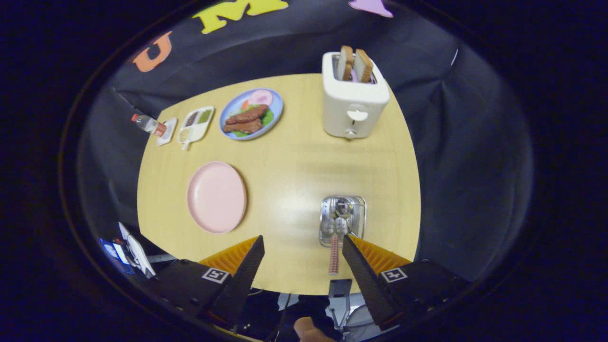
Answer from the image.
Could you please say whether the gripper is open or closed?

It is open.

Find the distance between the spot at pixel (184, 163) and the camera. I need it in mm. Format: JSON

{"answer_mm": 392}

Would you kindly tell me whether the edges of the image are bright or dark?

Dark, with black corners.

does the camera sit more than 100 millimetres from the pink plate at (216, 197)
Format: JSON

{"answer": true}

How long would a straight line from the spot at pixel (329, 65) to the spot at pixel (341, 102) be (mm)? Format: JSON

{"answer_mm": 122}

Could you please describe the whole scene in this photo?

A light wooden table holds a pink plate, a blue plate of food, a white toaster with bread in it, a sectioned white dish, a small bottle and a metal tray. Dark fabric surrounds the table, with a few colourful letters at the top. Two dark gripper fingers with orange parts reach in from the bottom.

